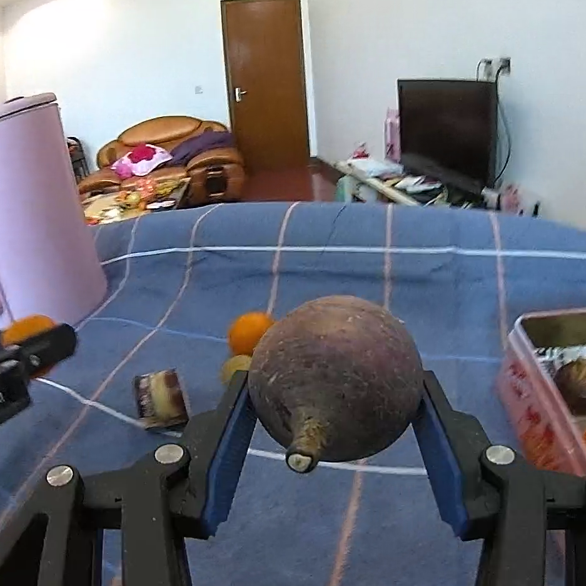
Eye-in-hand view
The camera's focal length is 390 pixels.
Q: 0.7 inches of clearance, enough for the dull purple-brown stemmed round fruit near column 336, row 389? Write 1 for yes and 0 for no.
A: 0
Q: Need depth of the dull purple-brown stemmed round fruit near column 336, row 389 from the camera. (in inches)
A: 3 inches.
